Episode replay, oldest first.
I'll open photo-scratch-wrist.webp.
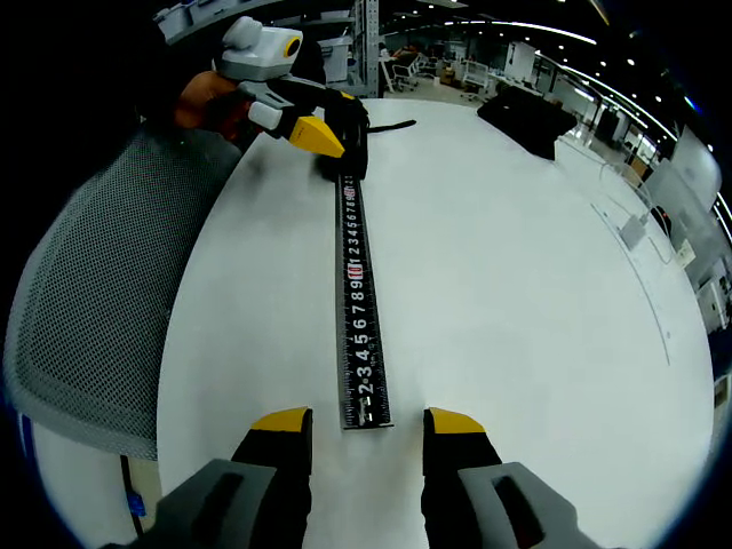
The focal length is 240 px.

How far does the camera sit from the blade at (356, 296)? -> about 0.154 meters
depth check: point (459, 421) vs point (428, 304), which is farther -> point (428, 304)
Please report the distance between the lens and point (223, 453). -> about 0.110 meters
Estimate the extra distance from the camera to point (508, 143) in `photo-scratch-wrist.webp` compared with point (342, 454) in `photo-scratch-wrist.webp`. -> about 0.199 meters
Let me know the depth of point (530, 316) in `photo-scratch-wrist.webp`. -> about 0.156 meters
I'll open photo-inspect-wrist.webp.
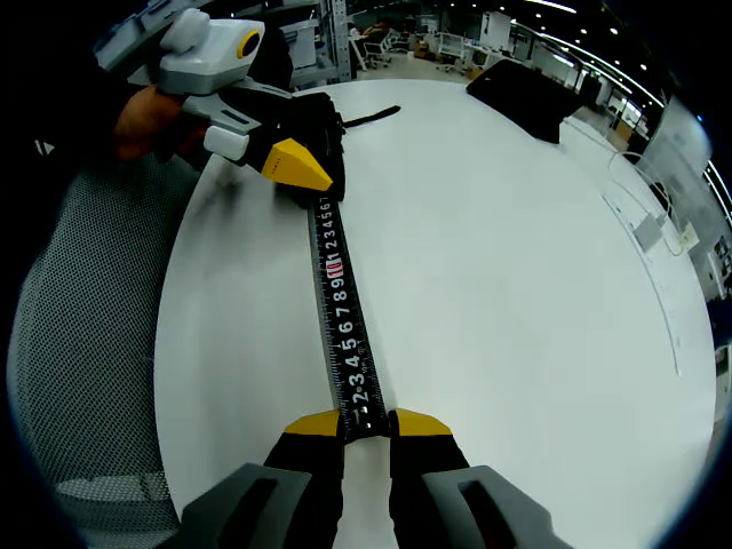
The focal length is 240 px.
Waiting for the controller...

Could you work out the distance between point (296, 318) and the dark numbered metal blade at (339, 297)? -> about 0.037 meters
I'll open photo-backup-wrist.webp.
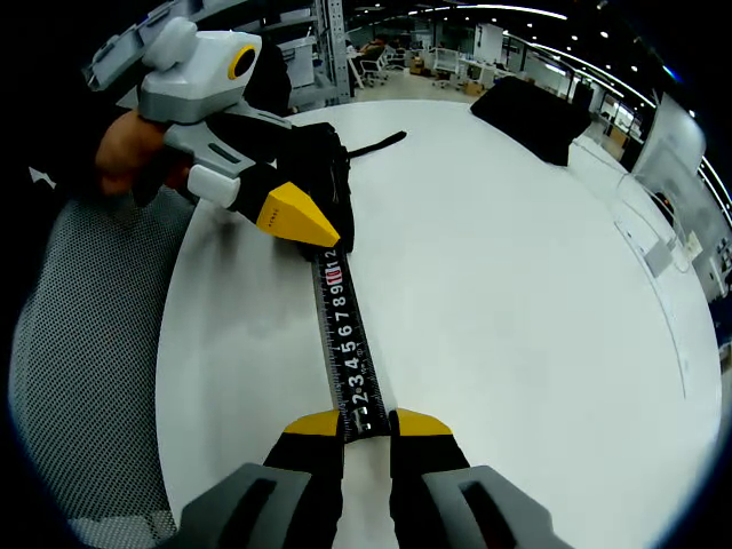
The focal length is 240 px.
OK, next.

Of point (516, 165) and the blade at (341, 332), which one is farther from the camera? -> point (516, 165)
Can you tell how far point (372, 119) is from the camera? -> about 0.327 meters
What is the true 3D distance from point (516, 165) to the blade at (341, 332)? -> about 0.301 meters
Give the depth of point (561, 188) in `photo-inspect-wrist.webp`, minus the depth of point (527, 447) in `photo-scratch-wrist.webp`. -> 0.094 meters
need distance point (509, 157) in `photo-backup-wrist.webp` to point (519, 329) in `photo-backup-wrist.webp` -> about 0.251 meters
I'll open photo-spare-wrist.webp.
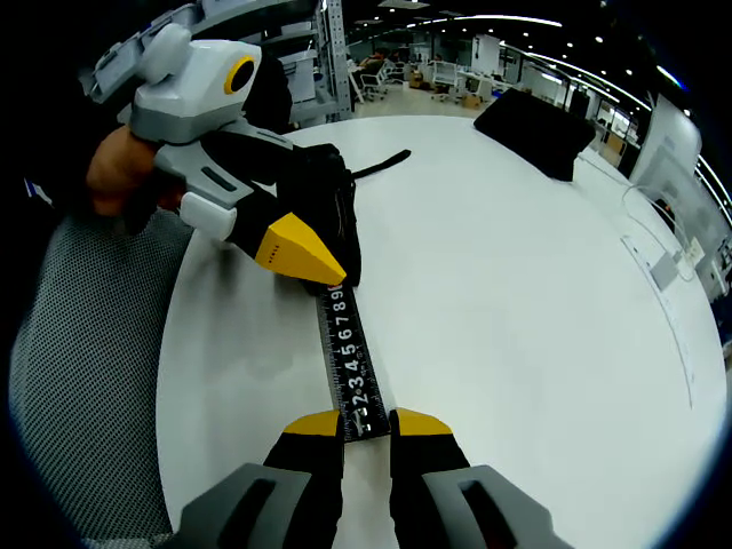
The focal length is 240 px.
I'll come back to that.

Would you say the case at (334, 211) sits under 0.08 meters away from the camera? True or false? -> false
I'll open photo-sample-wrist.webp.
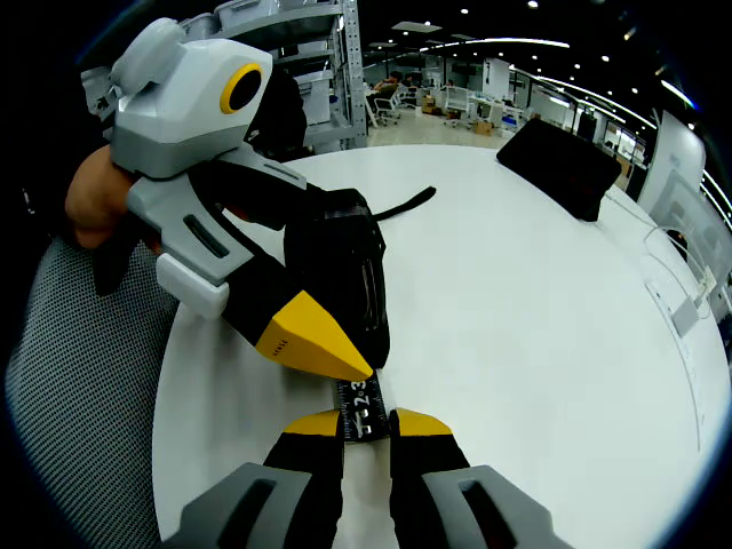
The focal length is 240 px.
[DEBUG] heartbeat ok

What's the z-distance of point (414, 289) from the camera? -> about 0.181 meters
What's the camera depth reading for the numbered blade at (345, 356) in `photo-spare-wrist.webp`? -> about 0.118 meters
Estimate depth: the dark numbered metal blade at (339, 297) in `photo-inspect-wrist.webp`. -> about 0.133 meters
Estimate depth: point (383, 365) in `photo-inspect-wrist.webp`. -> about 0.136 meters
